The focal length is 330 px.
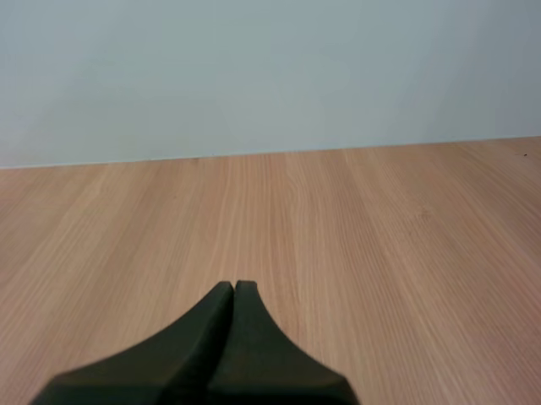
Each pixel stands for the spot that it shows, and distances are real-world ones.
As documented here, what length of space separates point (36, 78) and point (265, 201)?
33.3cm

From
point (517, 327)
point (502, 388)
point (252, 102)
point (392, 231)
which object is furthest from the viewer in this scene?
point (252, 102)

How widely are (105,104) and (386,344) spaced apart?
438 millimetres

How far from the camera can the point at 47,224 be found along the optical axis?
0.371 meters

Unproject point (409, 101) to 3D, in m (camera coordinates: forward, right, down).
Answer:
(0.445, 0.187, -0.143)

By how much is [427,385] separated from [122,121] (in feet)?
1.494

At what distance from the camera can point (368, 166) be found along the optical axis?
437 millimetres

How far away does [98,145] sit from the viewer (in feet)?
1.552

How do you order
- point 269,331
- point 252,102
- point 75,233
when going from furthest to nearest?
point 252,102
point 75,233
point 269,331

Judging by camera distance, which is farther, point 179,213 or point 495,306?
point 179,213

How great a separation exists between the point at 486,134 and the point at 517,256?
0.256 metres

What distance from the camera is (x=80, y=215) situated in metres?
0.380

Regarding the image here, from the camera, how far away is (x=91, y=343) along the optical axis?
0.798 ft

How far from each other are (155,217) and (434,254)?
29.1 cm

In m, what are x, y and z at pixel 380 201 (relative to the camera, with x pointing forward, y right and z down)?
(0.371, 0.123, -0.005)

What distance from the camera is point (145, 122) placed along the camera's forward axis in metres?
0.454

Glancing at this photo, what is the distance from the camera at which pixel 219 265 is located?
0.304 metres

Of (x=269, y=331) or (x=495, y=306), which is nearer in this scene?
(x=269, y=331)

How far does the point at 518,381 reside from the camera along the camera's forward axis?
0.205 m

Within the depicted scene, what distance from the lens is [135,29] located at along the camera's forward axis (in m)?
0.385

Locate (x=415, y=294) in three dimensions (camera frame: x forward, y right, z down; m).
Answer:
(0.264, 0.116, 0.072)

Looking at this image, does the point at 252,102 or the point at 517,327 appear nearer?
the point at 517,327

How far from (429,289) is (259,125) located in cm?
30.4
